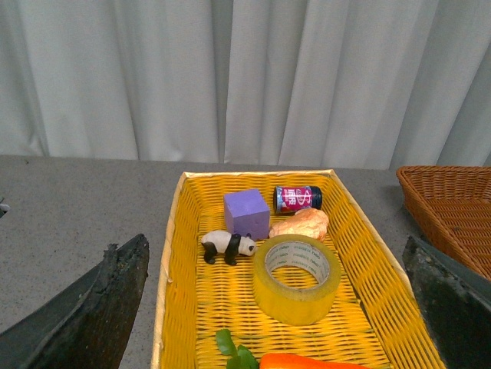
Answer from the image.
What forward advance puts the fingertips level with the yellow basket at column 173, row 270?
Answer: 19.0 cm
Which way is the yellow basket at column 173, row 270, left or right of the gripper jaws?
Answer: left
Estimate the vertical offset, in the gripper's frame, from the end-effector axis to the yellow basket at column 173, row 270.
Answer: 19.9 cm down
